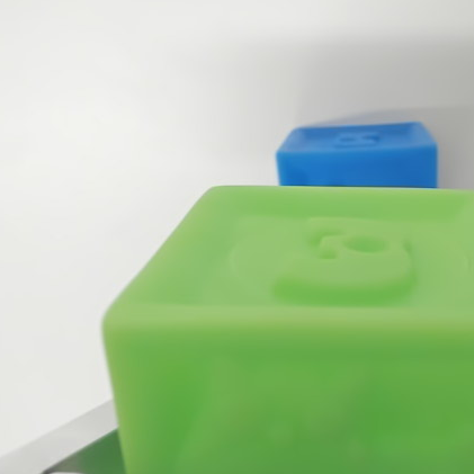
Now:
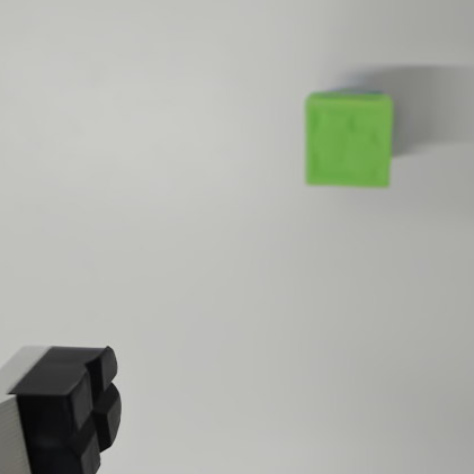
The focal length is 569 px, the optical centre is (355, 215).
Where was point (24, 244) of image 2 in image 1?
out of view
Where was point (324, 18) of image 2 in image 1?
out of view
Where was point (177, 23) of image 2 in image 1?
[27, 0]
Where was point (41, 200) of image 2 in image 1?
out of view
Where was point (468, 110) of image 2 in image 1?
out of view
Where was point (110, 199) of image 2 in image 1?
out of view
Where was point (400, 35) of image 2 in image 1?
[461, 18]
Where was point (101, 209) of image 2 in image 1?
out of view
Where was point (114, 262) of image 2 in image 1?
out of view
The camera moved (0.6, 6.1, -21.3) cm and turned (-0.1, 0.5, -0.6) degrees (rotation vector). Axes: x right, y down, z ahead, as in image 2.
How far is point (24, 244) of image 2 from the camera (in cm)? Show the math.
Same point in image 1: out of view, so can't triangulate
Estimated depth ≈ 48.7 cm
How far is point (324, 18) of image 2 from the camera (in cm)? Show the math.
Same point in image 1: out of view, so can't triangulate
Estimated depth ≈ 43.6 cm
